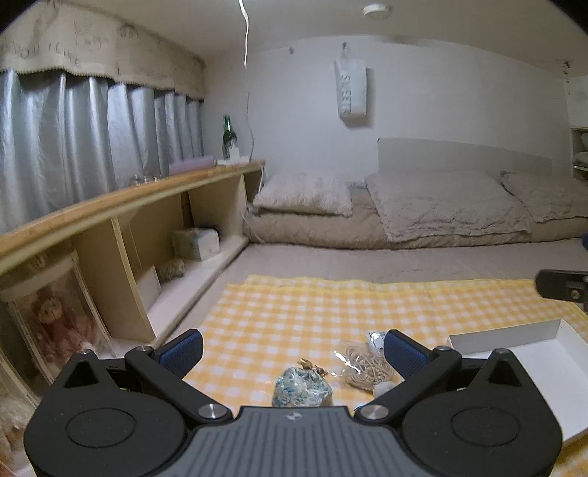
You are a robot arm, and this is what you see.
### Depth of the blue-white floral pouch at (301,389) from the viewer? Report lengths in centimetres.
38.3 centimetres

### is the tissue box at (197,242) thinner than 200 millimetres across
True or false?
True

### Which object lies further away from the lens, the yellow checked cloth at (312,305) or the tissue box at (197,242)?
The tissue box

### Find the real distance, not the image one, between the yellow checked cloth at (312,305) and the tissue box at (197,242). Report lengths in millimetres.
448 millimetres

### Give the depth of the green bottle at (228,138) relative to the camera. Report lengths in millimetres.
1211 millimetres

